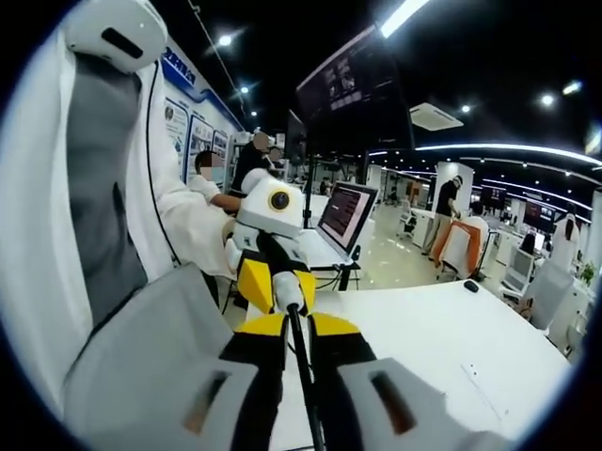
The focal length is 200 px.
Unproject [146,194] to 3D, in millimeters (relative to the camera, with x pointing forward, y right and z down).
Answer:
(242, -245, -51)

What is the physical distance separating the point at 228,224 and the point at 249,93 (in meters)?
4.250

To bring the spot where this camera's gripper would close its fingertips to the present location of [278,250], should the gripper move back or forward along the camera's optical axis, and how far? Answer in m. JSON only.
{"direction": "forward", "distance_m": 0.091}

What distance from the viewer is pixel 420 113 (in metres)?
2.362

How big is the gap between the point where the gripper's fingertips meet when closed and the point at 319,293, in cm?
58.2

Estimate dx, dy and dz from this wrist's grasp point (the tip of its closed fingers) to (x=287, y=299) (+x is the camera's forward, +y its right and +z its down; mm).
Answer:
(21, -14, -5)

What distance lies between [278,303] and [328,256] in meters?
0.511

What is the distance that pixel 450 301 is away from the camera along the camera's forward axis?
0.619 metres

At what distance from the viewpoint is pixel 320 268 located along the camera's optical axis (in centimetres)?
57.8

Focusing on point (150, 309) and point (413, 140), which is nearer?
point (150, 309)

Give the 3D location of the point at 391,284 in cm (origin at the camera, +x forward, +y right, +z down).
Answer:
(225.9, 116.1, 74.1)

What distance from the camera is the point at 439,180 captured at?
15.674 feet

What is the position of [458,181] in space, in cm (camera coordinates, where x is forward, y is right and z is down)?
(265.6, 283.7, -79.7)

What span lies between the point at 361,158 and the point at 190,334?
71.6 centimetres

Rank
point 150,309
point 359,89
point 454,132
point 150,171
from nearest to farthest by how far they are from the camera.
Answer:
1. point 150,309
2. point 150,171
3. point 359,89
4. point 454,132

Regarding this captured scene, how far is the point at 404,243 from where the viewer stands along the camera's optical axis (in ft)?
12.690

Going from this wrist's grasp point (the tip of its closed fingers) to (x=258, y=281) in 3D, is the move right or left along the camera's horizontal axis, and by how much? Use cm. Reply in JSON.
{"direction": "left", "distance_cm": 4.0}

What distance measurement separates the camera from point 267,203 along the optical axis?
0.238 meters

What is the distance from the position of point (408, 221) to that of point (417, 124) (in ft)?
7.174

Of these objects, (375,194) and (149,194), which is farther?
(375,194)

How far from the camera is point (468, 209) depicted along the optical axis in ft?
14.083

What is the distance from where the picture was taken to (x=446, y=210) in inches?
110.48

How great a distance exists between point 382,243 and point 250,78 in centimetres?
411.0

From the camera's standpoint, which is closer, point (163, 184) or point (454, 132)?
point (163, 184)

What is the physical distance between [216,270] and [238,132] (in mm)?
5016

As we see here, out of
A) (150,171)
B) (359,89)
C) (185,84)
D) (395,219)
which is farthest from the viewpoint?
(395,219)

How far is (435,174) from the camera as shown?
4.802 metres
